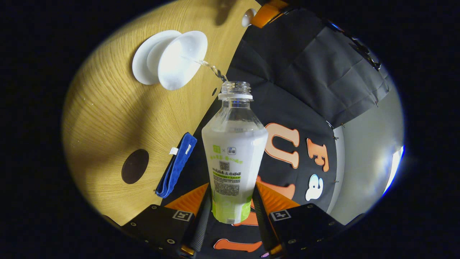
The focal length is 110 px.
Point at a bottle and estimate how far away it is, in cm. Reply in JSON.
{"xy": [234, 132], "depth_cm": 7.9}
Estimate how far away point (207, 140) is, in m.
0.087
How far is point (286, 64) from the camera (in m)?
0.633
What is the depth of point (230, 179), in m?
0.090
